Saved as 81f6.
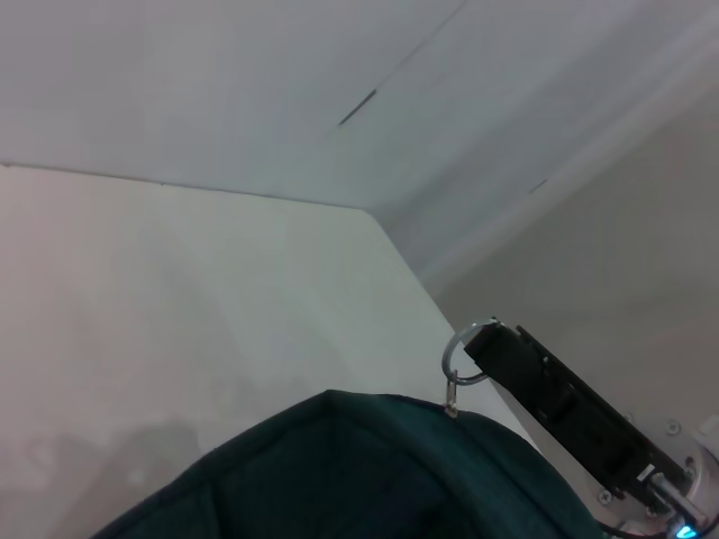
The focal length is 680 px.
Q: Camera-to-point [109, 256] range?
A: 44.0 centimeters.
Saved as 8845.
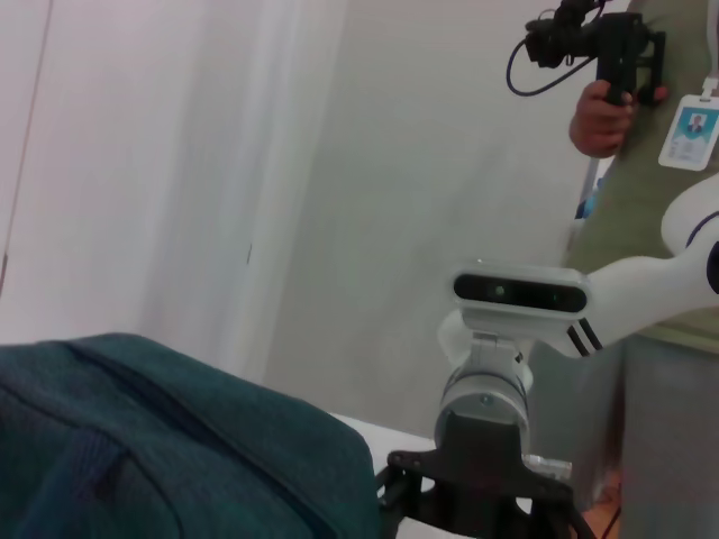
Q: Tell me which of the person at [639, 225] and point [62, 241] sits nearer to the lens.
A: Point [62, 241].
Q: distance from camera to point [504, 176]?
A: 167.4 centimeters.
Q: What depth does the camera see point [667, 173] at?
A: 92.5 centimeters.
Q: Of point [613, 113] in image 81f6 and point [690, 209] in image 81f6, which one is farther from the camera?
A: Point [690, 209] in image 81f6.
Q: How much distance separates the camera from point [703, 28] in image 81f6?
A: 93.4 centimeters.
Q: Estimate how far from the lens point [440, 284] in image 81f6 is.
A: 156.2 centimeters.
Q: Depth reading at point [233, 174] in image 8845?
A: 114.3 centimeters.
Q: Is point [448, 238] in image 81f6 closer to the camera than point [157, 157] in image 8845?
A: No.
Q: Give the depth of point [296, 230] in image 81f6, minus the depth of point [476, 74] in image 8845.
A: -97.5 centimeters.
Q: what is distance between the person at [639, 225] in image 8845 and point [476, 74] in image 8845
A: 80.7 centimeters.
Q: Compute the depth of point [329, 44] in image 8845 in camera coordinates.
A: 149.8 centimeters.
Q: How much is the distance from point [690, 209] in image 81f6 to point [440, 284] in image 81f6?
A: 54.1 centimeters.
